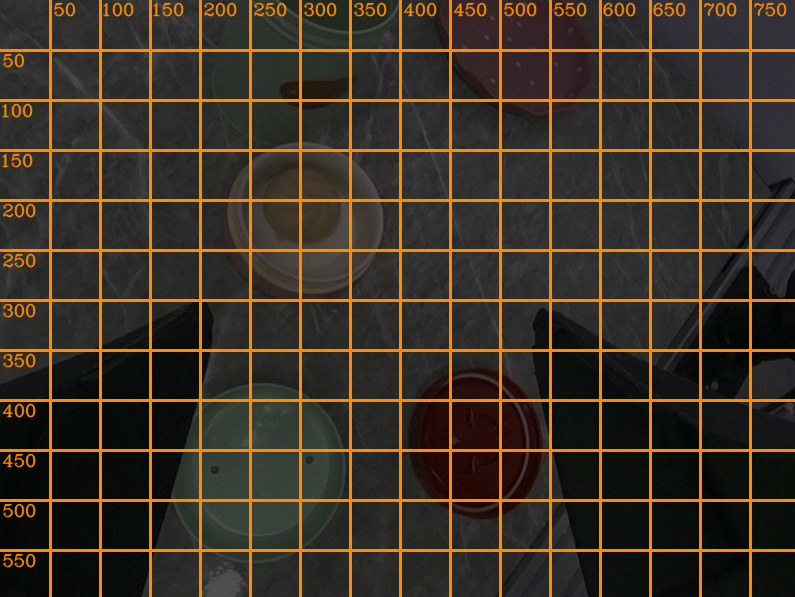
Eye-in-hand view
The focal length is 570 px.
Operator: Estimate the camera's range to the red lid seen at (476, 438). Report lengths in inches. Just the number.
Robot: 18.4
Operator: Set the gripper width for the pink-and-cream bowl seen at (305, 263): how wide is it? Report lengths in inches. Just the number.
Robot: 4.6
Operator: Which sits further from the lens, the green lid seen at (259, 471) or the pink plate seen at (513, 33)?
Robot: pink plate
